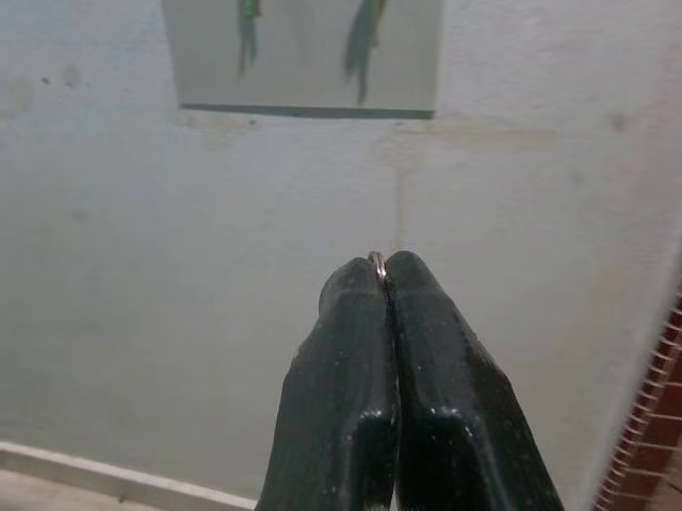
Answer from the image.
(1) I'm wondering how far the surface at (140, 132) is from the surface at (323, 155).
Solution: 9.6 inches
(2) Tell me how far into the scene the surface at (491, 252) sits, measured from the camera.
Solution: 20.6 inches
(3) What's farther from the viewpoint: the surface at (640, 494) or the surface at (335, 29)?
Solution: the surface at (640, 494)
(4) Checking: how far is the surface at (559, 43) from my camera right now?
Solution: 16.6 inches
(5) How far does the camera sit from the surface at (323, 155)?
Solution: 20.4 inches
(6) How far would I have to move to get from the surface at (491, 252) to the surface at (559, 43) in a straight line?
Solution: 9.0 inches
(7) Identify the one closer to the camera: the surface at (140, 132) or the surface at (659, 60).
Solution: the surface at (659, 60)
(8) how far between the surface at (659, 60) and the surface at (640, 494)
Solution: 22.2 inches
